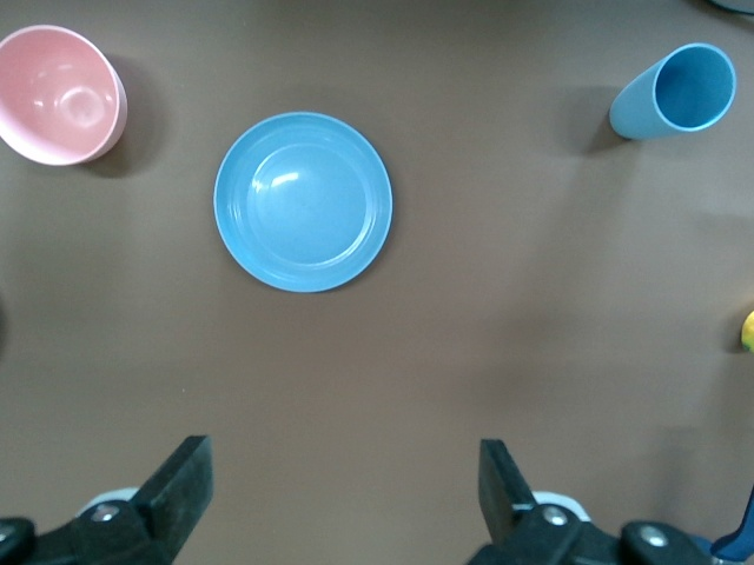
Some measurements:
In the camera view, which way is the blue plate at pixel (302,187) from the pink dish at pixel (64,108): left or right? right
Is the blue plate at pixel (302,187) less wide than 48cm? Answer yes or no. yes
